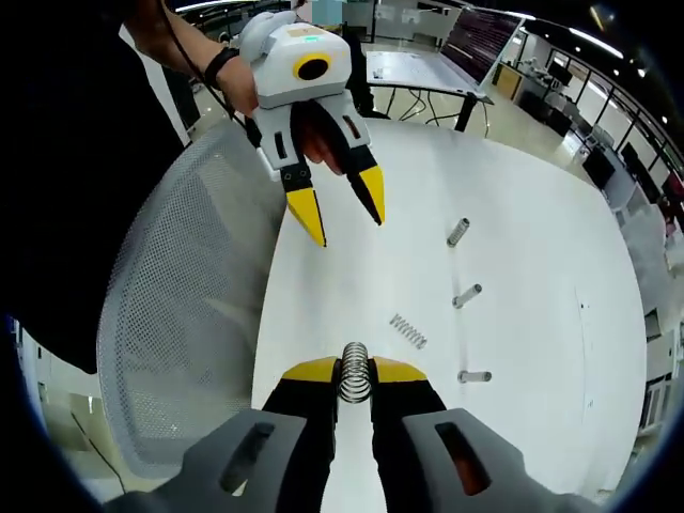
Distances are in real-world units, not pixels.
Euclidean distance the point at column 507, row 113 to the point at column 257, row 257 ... 399cm
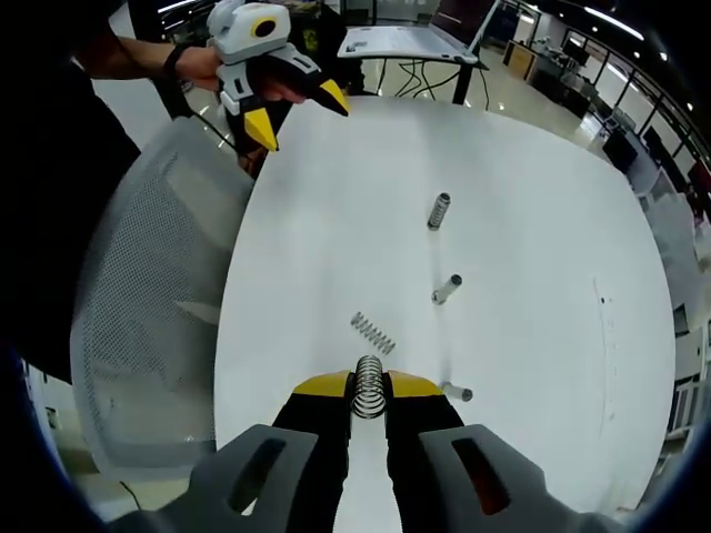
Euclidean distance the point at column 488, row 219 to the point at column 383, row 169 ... 17cm
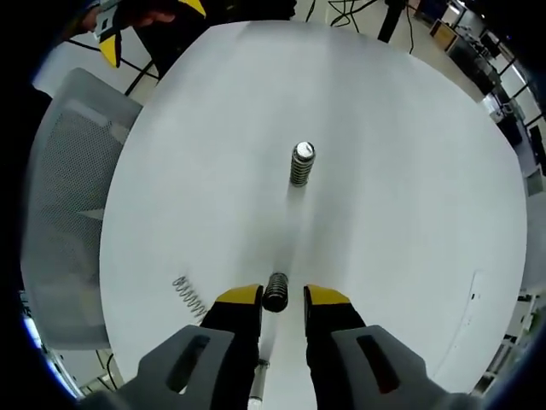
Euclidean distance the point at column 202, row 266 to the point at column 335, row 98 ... 23cm
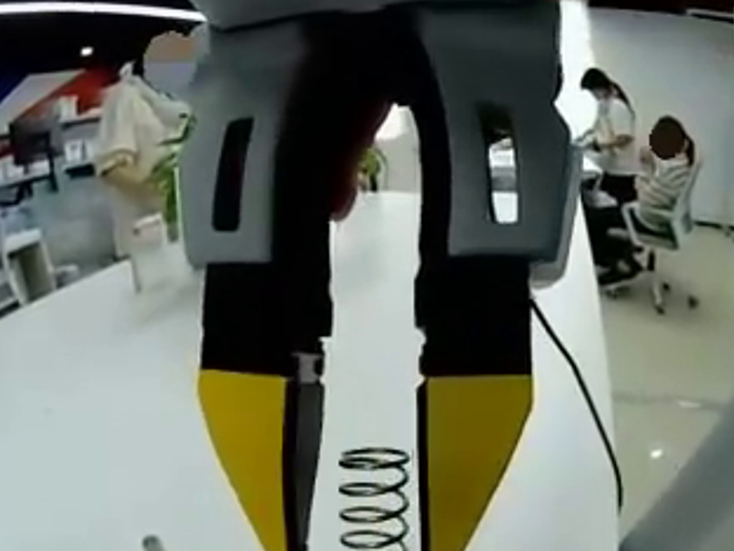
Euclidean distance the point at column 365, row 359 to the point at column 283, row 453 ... 48cm
